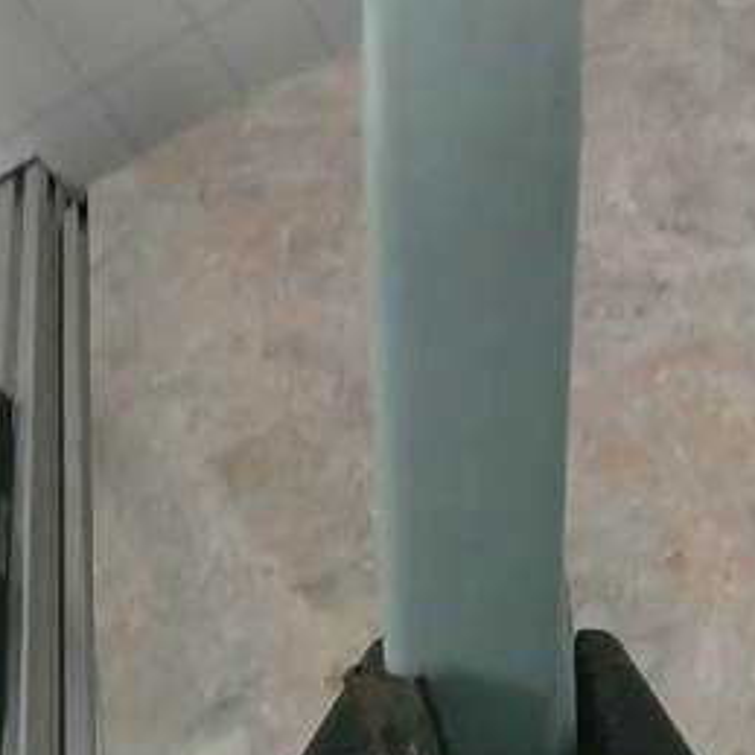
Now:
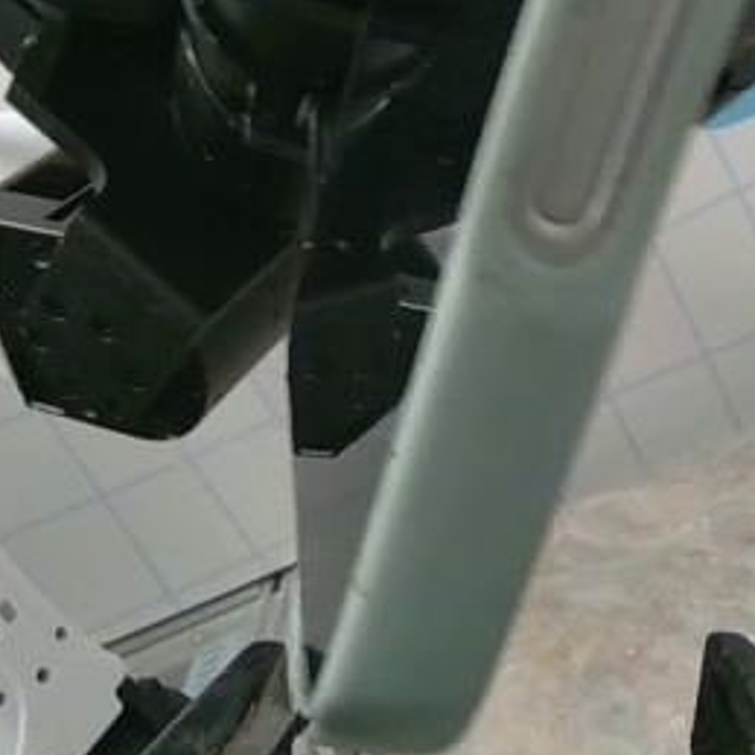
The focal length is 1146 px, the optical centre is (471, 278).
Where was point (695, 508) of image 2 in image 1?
hidden
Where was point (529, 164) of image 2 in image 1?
moved
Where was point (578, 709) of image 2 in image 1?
[288, 282]
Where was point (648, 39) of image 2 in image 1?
moved
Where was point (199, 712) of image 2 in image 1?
on the gripper
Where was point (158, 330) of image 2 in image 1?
moved
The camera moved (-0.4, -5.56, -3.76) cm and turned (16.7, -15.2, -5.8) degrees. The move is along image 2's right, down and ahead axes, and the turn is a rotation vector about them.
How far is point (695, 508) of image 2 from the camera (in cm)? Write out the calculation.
Same point in image 1: hidden, so can't triangulate
Estimated depth ≈ 66.9 cm
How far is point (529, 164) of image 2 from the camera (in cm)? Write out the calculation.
Same point in image 1: it moved, so can't triangulate
Estimated depth ≈ 5.7 cm
